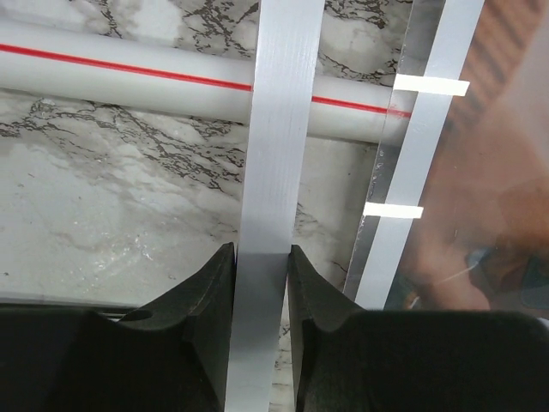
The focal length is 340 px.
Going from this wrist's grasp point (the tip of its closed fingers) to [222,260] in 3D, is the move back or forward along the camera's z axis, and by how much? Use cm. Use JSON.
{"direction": "back", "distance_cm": 2.8}

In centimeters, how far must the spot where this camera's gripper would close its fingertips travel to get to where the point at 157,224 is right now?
5.5

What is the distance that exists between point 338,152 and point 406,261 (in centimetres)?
6.2

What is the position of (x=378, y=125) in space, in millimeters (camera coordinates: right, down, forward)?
(43, -36, 143)

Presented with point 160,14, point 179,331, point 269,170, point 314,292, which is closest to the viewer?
point 179,331

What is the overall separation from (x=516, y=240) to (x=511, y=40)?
0.091 metres

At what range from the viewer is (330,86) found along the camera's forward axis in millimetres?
138

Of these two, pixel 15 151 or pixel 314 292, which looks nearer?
pixel 314 292

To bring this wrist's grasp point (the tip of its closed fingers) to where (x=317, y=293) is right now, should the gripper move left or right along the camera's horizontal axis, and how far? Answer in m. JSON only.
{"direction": "right", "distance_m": 0.018}

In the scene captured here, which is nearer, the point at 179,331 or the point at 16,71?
the point at 179,331

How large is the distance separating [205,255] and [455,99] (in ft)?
0.441

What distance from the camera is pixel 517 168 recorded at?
152mm

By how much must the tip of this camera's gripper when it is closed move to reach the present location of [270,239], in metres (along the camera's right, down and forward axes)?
(0.004, -0.008, -0.021)

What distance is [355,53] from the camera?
161 mm

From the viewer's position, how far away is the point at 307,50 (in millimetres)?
112

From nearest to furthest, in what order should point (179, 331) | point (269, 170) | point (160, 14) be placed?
1. point (179, 331)
2. point (269, 170)
3. point (160, 14)

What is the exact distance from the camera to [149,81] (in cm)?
12.7

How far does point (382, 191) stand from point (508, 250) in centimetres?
7.5

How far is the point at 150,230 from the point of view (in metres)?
0.163

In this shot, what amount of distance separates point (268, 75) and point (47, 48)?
0.265 feet

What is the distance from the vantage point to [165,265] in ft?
0.549

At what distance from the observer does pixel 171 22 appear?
147 mm

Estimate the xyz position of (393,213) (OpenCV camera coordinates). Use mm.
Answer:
(52, 1, 151)

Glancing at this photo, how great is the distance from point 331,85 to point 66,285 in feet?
0.508

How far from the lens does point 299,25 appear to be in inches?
4.33

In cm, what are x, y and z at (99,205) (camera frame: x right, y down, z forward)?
(-8.4, -0.2, 15.7)

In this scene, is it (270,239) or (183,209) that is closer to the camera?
(270,239)
